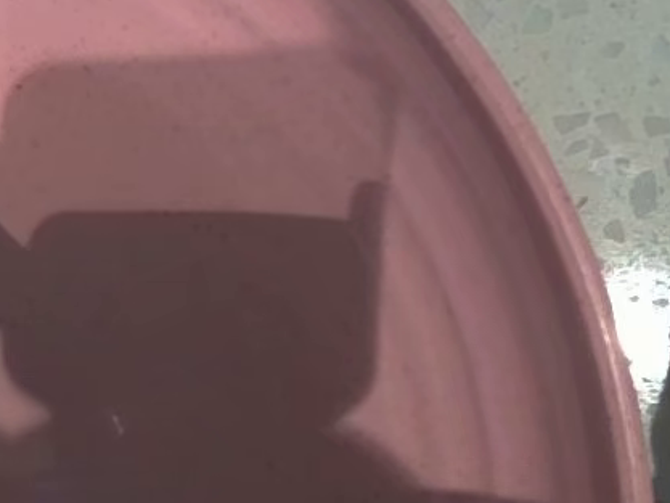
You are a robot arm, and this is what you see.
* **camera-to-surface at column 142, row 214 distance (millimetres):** 133
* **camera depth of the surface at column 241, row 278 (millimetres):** 132
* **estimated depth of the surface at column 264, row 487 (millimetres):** 132
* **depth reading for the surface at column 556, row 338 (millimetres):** 125
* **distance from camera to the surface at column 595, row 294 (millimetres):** 123
